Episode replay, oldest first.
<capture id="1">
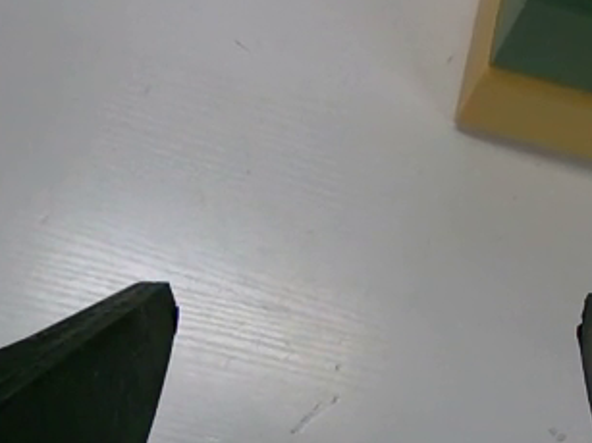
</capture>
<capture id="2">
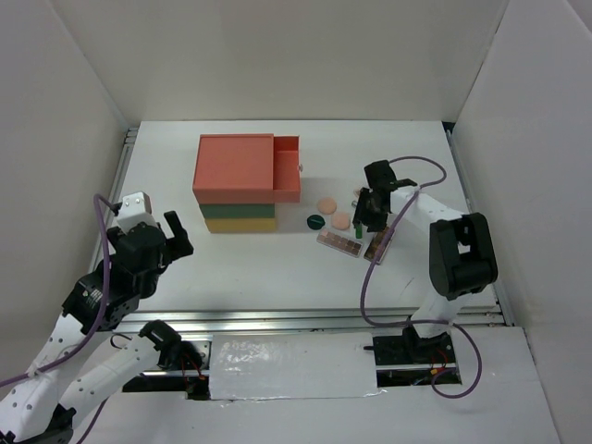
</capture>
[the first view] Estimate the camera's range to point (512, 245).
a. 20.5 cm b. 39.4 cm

b

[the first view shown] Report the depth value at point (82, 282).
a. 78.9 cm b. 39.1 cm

b

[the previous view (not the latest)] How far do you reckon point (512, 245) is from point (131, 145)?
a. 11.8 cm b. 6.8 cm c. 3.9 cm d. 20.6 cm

d

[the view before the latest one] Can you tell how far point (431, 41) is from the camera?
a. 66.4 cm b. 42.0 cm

b

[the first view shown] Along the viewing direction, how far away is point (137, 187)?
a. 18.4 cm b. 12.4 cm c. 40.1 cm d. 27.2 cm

c

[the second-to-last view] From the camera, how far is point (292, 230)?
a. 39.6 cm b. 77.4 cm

a

